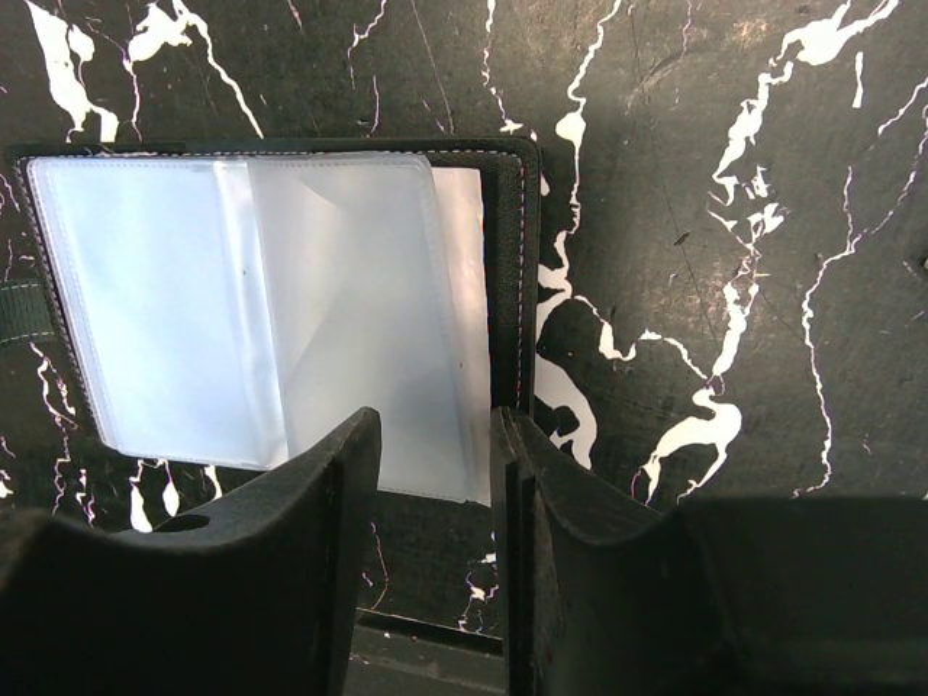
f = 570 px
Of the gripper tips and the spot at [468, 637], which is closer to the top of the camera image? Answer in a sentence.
The gripper tips are nearer the top of the camera image than the spot at [468, 637].
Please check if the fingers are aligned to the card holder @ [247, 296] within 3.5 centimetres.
No
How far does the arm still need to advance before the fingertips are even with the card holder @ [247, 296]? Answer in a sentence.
The forward offset of the card holder @ [247, 296] from the gripper's fingertips along the approach axis is 3.5 centimetres.
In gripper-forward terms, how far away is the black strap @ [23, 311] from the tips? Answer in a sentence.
Projected onto the approach axis, the distance from the fingertips to the black strap @ [23, 311] comes to 5.0 centimetres.
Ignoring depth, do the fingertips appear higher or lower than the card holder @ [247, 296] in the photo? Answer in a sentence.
The fingertips are lower in the photo.
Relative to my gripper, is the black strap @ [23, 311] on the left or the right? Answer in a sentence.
With respect to the fingers, the black strap @ [23, 311] is located on the left.
